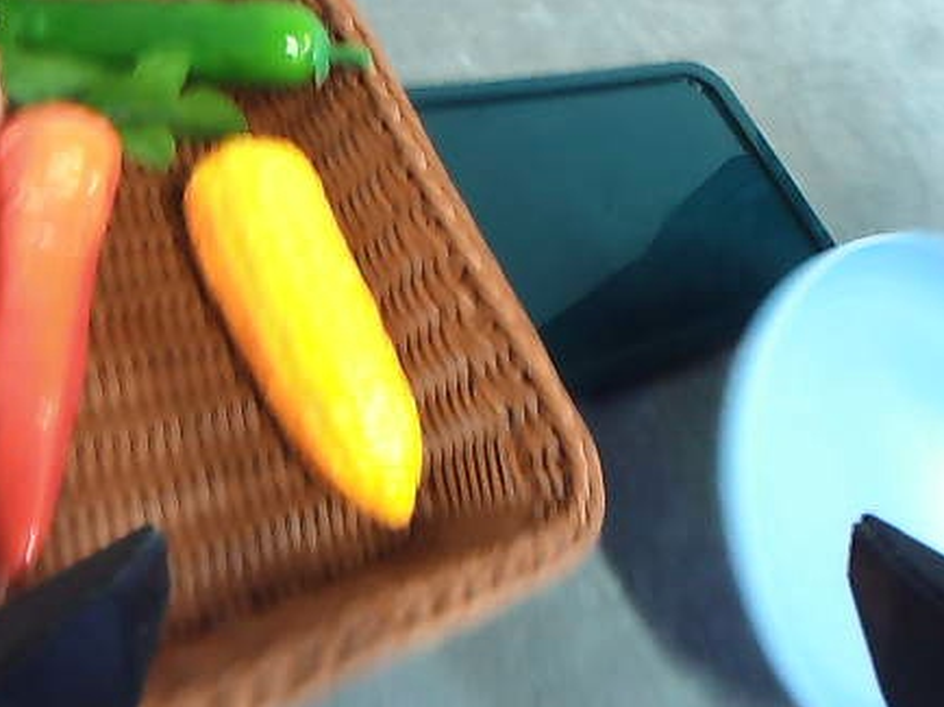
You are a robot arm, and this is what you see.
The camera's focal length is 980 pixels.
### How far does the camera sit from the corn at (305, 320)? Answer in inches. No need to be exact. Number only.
12

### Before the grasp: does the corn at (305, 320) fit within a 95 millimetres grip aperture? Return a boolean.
true

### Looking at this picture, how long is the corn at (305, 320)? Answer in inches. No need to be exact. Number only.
6

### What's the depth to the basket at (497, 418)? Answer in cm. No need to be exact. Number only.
34

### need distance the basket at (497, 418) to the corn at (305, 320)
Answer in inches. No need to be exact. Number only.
3

